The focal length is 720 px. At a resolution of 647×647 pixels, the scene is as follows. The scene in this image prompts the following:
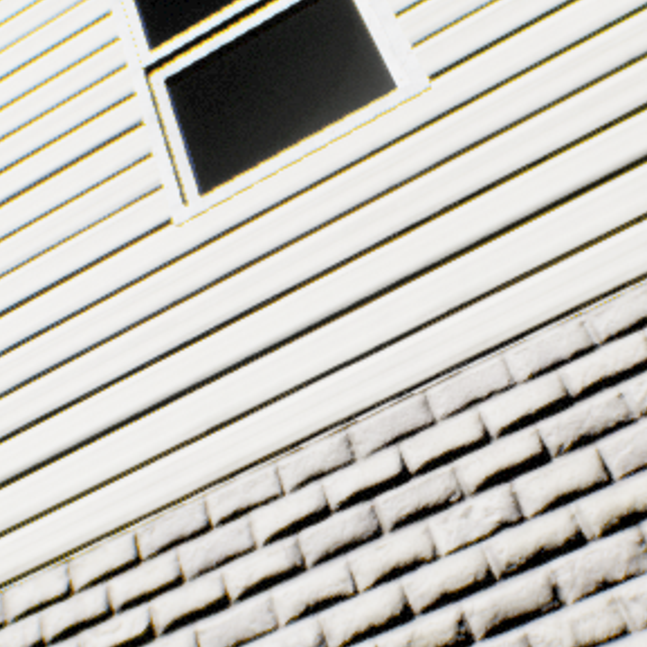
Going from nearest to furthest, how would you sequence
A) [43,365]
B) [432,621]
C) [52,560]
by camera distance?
[432,621] → [52,560] → [43,365]

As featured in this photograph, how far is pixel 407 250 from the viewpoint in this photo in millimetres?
2292

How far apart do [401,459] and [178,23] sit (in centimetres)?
356

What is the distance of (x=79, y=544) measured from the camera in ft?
7.80

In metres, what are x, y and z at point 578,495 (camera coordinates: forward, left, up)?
(1.82, -0.68, -0.46)

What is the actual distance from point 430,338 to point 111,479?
3.78 feet

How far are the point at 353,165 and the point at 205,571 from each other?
55.3 inches

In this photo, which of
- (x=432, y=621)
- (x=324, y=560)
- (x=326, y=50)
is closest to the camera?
(x=432, y=621)

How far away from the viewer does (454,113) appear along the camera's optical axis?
241 cm

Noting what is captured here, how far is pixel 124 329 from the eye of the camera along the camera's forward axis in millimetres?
2629

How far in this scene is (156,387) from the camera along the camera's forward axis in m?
2.48

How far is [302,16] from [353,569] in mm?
3897

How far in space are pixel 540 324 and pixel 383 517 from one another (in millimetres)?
716

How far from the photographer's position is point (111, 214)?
9.37ft

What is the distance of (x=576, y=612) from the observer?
172 centimetres

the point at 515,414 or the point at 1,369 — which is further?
the point at 1,369

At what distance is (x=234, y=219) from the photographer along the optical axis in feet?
8.58

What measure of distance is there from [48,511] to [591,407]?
1789 millimetres

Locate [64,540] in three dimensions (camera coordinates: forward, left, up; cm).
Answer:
(241, 83, -72)

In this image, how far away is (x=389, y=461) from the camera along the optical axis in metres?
2.06

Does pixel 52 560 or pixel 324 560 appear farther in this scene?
pixel 52 560

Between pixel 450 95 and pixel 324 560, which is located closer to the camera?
pixel 324 560

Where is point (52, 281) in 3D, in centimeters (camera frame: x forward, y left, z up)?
(285, 101, 15)
